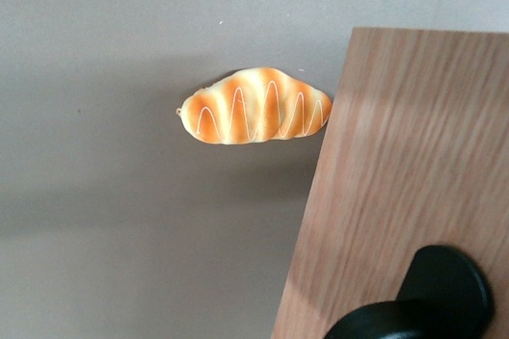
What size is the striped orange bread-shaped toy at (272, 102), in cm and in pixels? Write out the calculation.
True size ≈ 13.2 cm
Opposite edges: (178, 113), (328, 97)
Size in the image = √((328 - 178)² + (113 - 97)²) = 151 px
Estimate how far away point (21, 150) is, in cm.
30.8
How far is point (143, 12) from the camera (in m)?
0.28
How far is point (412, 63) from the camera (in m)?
0.12
